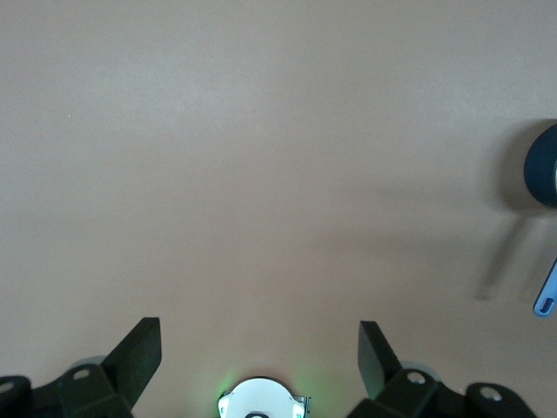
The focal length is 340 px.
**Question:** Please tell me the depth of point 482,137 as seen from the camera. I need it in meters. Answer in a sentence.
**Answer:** Along the camera's viewing axis, point 482,137 is 0.595 m out.

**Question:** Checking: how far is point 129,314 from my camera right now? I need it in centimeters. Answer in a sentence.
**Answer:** Point 129,314 has a depth from the camera of 71.2 cm.

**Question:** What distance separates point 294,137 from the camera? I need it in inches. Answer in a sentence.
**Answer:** The z-distance from the camera to point 294,137 is 24.0 in.

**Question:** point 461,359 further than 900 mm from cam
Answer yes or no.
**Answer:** no

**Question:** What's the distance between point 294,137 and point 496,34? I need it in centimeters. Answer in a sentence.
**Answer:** Going straight from point 294,137 to point 496,34 covers 37.5 cm.

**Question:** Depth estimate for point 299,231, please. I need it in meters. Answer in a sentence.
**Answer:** From the lens, point 299,231 is about 0.651 m away.

